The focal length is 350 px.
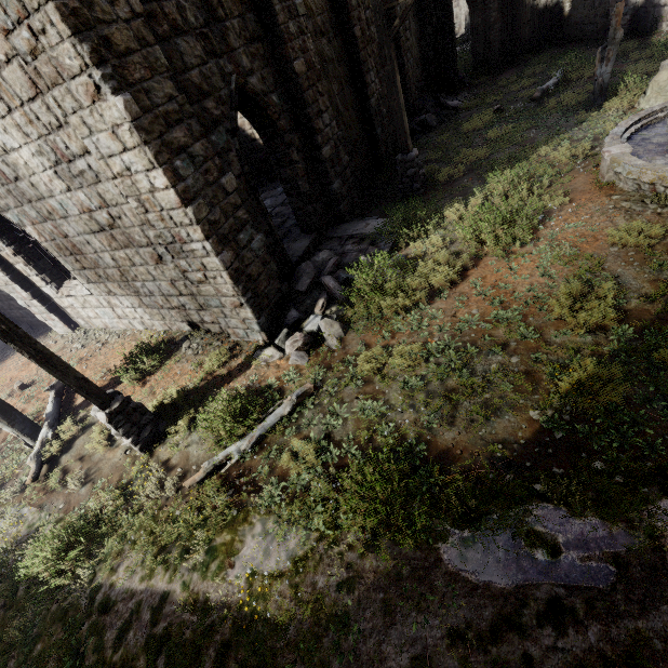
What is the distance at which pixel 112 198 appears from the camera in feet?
22.4

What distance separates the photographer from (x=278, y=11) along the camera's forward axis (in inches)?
299

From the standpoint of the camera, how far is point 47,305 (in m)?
12.0

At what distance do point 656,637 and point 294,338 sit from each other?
598cm

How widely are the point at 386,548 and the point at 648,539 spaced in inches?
104

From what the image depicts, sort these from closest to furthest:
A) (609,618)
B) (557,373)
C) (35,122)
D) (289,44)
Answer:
(609,618)
(557,373)
(35,122)
(289,44)

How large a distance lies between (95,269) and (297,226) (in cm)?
589

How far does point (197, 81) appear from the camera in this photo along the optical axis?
20.9 feet

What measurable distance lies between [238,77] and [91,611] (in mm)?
9716

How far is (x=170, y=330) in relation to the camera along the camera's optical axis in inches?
406

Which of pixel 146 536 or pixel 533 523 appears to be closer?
pixel 533 523

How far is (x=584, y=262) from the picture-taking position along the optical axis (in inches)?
242

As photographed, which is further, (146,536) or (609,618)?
(146,536)

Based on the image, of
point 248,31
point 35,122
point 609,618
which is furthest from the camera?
point 248,31

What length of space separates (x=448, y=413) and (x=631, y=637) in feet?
9.01

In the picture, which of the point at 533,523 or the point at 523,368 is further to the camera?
the point at 523,368

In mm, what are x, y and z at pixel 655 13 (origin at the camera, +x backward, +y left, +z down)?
(-14315, -13365, -13315)

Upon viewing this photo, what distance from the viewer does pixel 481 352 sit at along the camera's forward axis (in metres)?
5.71

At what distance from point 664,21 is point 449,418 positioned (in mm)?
20431

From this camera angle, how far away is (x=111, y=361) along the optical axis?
1024 cm

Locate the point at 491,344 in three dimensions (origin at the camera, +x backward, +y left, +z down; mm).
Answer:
(-5753, -2620, 170)

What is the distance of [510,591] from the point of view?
3.54 meters

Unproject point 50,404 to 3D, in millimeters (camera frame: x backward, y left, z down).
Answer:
(-9159, 7499, 1871)
